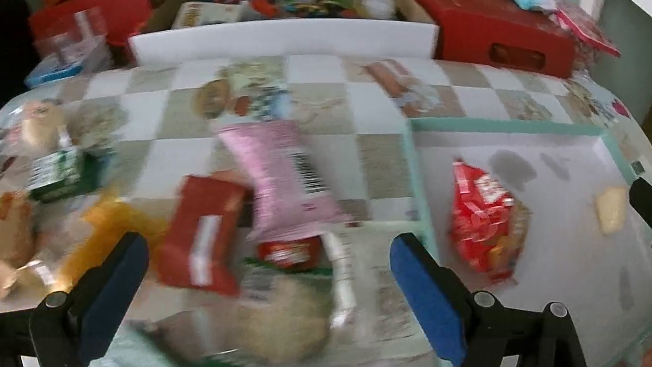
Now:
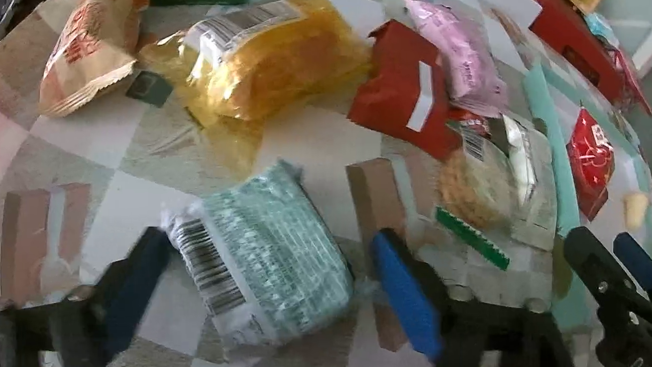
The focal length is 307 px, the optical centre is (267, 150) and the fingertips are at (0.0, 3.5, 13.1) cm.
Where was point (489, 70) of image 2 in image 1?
[292, 192]
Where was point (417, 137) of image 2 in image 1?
[210, 289]
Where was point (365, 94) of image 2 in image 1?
[163, 260]
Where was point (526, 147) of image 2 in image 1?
[344, 267]
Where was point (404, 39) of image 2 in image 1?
[191, 195]
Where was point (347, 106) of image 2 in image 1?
[157, 271]
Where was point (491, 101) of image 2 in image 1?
[309, 219]
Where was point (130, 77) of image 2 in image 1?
[17, 283]
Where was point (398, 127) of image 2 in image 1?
[190, 284]
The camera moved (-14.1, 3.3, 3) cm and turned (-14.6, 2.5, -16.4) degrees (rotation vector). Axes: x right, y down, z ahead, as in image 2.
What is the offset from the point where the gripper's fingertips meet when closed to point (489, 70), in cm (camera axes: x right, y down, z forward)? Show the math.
Match in image 1: (292, 192)
Lens distortion: too large to triangulate
Depth ~ 15.7 cm
Right of the camera ~ 14.6 cm
Down from the camera ~ -5.2 cm
From the fingertips = (right, down, depth) - fingertips = (14.6, -5.2, 15.7) - (0.0, 3.5, 13.1) = (14.6, -8.7, 2.6) cm
Between the fingers? no
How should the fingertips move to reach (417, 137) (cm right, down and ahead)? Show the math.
Match in image 1: (210, 289)
Lens distortion: too large to triangulate
Depth ~ 15.4 cm
Right of the camera ~ 8.3 cm
Down from the camera ~ -0.7 cm
From the fingertips = (right, down, depth) - fingertips = (8.3, -0.7, 15.4) - (0.0, 3.5, 13.1) = (8.3, -4.2, 2.3) cm
Between the fingers? no
